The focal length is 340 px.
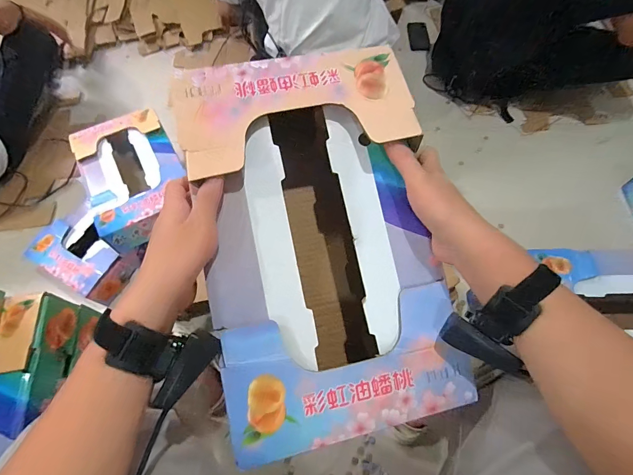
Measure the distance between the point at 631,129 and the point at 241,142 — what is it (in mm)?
1709

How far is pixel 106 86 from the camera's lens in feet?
4.818

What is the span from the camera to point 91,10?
159.8 centimetres

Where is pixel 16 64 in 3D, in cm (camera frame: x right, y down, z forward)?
(-103.7, -59.6, 116.9)

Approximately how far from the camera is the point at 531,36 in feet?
3.955

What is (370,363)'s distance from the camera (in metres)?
0.340

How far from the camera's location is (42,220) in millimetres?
1152

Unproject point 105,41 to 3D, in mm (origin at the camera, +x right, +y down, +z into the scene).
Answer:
(-958, -890, 1539)

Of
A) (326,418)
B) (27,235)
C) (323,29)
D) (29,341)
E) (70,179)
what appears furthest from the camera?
(70,179)

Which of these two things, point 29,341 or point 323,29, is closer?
point 29,341

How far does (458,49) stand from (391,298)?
1310 mm

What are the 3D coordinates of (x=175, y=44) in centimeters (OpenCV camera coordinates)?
(-64.3, -88.2, 154.5)

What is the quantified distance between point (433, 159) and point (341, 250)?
16.0 cm

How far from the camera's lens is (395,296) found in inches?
14.06

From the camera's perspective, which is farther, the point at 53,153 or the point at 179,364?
the point at 53,153

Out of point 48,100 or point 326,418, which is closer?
point 326,418

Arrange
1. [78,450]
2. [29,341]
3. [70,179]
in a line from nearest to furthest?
[78,450] → [29,341] → [70,179]

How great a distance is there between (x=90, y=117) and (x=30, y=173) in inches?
13.05

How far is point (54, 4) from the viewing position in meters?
1.639

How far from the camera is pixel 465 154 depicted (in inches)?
47.99

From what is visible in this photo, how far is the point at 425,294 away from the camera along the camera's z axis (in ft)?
1.178

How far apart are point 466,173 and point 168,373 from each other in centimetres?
119.3

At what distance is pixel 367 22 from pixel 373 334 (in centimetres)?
99.7
